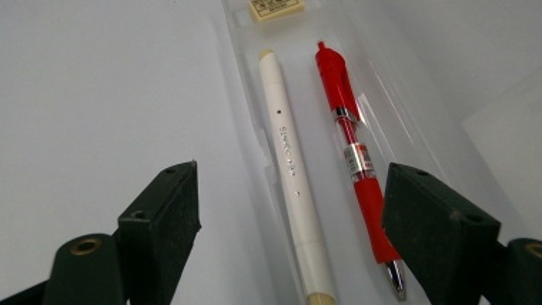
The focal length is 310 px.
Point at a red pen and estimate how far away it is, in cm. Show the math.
Position in the image: (328, 59)
Endpoints: (326, 47), (402, 300)
Apparent size = √((402 - 326)² + (300 - 47)²) = 264 px
Physical size ≈ 13.8 cm
Distance = focal length × physical size / apparent size = 310 × 13.8 / 264 = 16.2 cm
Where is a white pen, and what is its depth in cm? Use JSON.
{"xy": [313, 258], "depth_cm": 13.2}
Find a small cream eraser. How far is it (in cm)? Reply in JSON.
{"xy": [291, 6], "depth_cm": 20.0}
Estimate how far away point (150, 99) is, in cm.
19.7
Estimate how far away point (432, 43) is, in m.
0.191
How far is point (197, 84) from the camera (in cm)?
19.8
